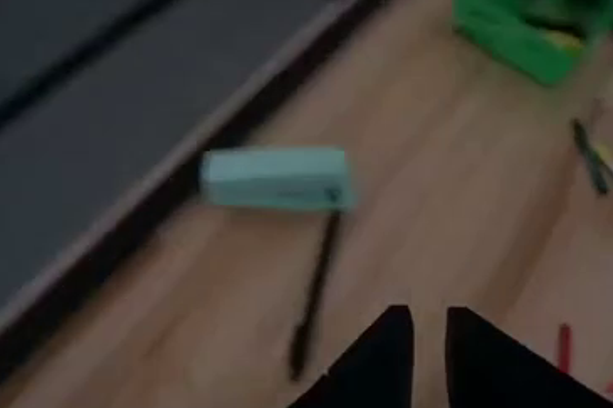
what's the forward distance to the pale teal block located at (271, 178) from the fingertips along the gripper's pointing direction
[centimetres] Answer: That'd be 31.6 cm.
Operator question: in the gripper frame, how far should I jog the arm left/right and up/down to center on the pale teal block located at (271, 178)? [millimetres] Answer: It's 102 mm to the left and 41 mm down.
